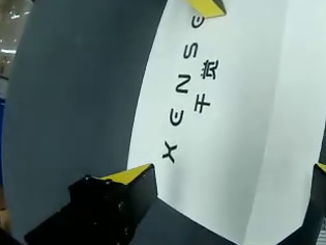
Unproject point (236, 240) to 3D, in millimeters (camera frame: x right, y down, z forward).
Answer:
(39, 75, 118)

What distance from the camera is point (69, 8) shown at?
1.220 ft

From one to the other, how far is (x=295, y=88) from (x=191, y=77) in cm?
7.9

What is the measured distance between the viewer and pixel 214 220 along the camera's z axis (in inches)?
5.21

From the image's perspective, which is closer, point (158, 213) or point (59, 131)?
point (158, 213)

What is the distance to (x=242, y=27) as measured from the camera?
5.08 inches

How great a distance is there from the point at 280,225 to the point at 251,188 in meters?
0.033

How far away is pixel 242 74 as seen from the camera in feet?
0.412

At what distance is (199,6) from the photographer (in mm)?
144

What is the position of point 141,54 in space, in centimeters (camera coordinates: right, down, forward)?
(-3.1, -8.6, 27.5)

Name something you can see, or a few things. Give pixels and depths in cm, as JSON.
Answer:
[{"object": "white rectangular cardboard box", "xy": [244, 106], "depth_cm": 12.2}]

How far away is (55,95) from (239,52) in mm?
341

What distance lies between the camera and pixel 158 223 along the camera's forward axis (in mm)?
257

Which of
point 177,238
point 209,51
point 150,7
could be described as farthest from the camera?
point 150,7

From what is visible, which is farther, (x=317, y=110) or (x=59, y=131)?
(x=59, y=131)

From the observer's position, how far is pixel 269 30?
112mm

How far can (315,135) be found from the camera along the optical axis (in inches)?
4.21

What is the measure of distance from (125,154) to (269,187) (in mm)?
201
